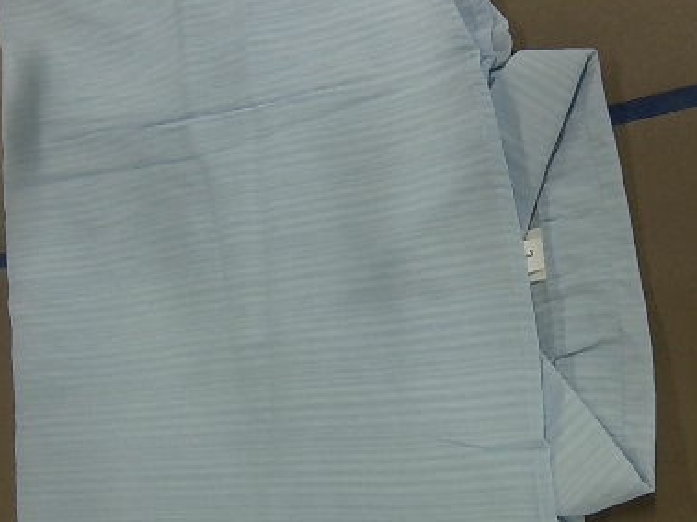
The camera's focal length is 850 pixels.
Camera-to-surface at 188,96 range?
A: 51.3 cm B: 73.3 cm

A

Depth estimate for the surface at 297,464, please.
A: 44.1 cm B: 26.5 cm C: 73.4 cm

A

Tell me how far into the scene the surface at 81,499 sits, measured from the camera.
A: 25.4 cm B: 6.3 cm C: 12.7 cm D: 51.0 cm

D

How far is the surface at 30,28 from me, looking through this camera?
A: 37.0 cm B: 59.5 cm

B

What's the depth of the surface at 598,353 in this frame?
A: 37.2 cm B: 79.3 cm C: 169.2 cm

A

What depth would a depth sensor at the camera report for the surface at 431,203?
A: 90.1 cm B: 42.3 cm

B

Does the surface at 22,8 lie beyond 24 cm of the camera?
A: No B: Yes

B

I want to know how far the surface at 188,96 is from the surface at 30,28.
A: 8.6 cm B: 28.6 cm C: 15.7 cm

C

